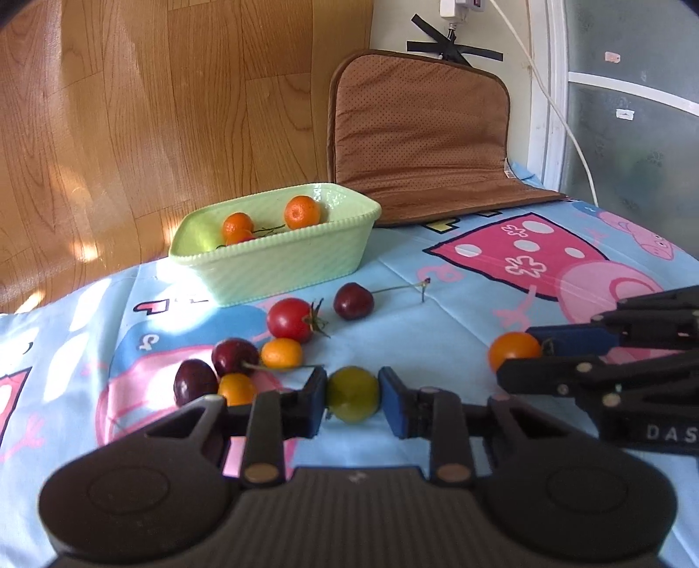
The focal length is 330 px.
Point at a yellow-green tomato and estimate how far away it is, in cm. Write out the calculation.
Position in the image: (353, 394)
Edges: (353, 365), (353, 424)
Span in pixels = 424 − 365 = 59 px
Actual span ≈ 2.7 cm
Depth = focal length × actual span ÷ span in pixels = 330 × 2.7 ÷ 59 = 15.1 cm
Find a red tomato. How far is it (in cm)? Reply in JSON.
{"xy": [289, 320], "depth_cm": 19.0}
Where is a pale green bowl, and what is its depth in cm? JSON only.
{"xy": [280, 262], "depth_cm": 23.3}
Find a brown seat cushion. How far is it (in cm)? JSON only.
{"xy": [420, 131], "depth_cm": 45.6}
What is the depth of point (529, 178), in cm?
60.3
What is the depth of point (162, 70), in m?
0.259
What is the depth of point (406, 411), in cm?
10.9
